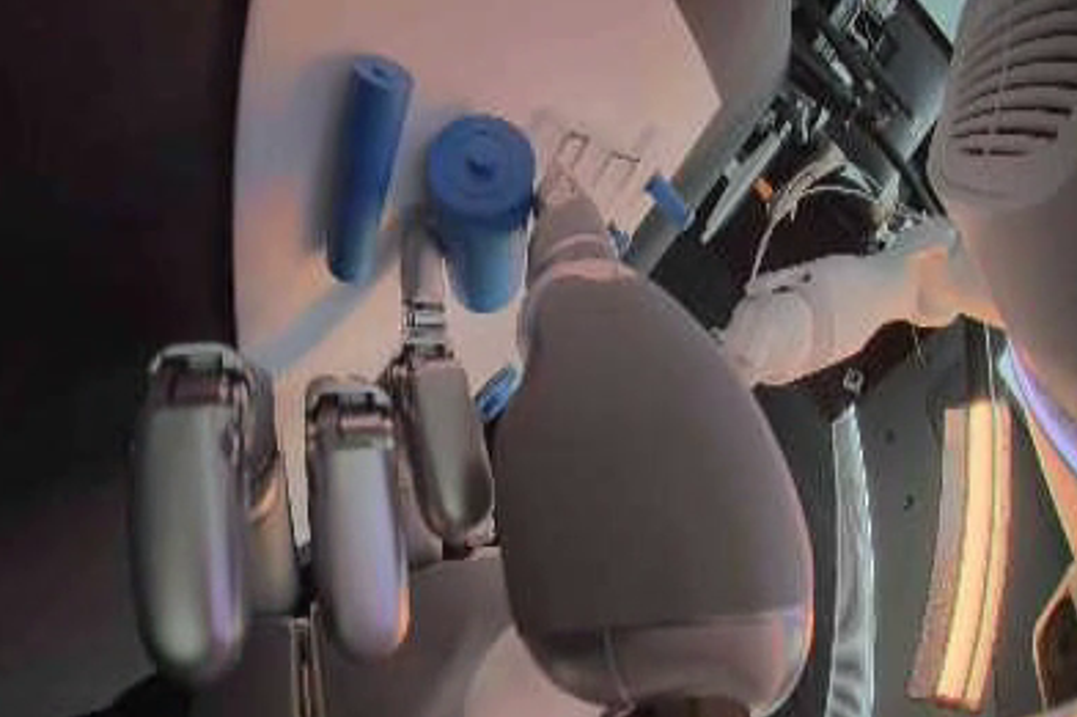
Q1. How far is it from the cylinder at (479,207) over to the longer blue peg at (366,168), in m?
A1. about 0.041 meters

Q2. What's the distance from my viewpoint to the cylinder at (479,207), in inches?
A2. about 4.4 inches

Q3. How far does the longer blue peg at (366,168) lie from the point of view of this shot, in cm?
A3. about 8.0 centimeters

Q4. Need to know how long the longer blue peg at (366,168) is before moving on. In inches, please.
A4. about 2.0 inches

